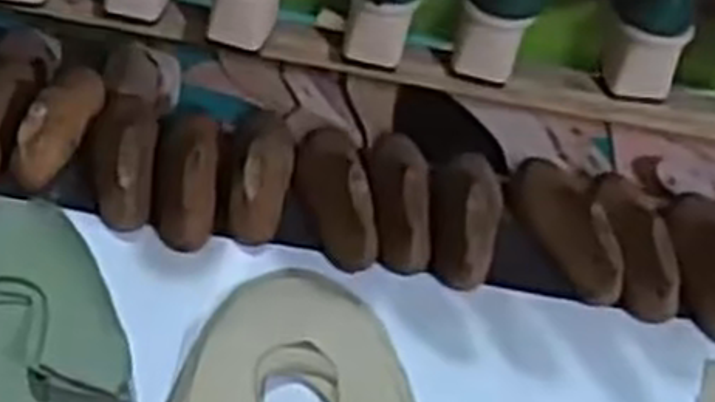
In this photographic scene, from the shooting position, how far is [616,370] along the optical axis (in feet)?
2.917

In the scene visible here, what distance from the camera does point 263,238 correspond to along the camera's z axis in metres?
0.881

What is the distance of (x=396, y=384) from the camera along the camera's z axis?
32.88 inches

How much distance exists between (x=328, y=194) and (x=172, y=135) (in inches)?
5.45

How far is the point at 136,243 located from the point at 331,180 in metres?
0.160

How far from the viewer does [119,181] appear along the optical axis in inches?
34.24

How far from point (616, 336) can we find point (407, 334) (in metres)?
0.162

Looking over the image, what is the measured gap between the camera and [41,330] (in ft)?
2.595

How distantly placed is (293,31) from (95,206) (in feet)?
0.690

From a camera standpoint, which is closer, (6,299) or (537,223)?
(6,299)

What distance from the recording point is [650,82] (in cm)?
91.5

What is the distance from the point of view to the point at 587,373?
880 mm

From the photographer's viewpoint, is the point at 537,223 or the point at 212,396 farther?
the point at 537,223

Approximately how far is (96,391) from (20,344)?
0.068m

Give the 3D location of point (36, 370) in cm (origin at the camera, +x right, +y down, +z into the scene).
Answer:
(-21.4, 11.4, 76.8)

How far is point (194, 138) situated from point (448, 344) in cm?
25.3

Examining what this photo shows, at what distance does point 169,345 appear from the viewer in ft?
2.796

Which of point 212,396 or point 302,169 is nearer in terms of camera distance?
point 212,396

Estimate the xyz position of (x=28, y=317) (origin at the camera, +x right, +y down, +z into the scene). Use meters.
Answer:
(-0.227, 0.082, 0.795)

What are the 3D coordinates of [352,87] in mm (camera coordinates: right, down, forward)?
(-6, -119, 1229)

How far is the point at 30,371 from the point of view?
770 millimetres
